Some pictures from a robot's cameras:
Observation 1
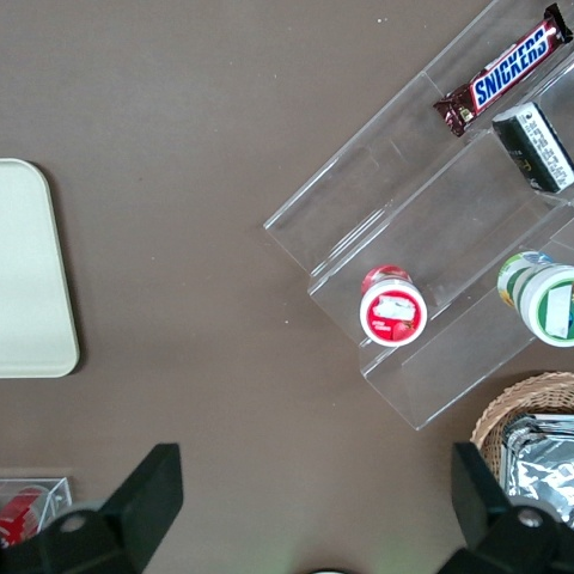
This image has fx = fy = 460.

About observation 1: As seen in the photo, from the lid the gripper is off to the left.
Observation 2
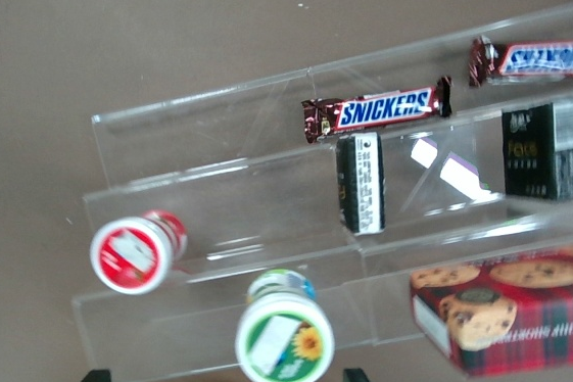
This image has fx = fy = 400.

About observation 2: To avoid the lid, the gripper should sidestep right.
